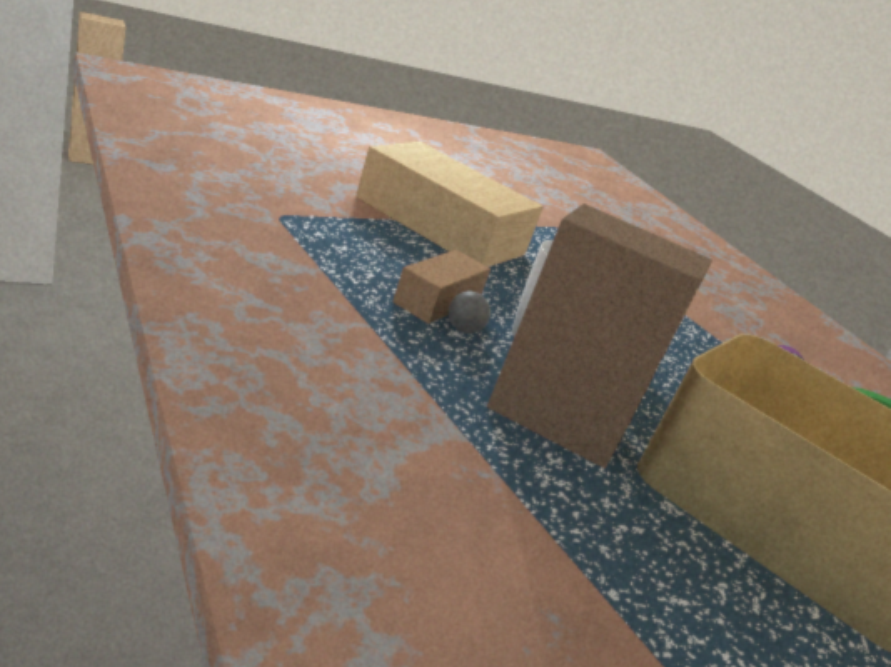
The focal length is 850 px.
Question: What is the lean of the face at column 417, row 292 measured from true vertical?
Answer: 0 degrees

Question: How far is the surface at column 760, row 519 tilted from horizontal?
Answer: 90 degrees

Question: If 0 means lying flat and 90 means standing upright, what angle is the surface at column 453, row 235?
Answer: 90 degrees

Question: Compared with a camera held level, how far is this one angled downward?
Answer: 27 degrees

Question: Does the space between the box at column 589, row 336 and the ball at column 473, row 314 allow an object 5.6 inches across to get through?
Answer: no

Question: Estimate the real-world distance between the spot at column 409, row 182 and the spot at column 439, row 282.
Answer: 9.0 inches

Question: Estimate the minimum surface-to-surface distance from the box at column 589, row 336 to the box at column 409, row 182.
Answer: 9.1 inches

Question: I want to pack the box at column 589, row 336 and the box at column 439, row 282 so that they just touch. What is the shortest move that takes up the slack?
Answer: 4.0 inches

